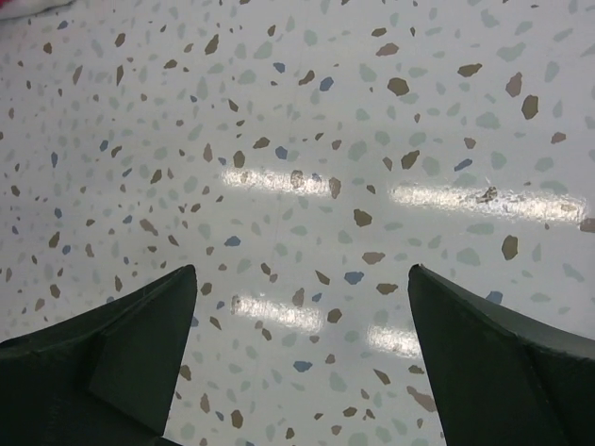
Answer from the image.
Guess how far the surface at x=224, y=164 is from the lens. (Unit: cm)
Around 40.8 centimeters
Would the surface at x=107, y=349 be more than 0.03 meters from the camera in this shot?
Yep
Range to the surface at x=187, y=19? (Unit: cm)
Around 43.7 centimeters
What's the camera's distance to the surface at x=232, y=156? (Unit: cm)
Around 40.5 centimeters
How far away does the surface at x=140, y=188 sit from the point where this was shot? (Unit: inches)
Around 17.6 inches
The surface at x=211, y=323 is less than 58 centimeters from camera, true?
Yep
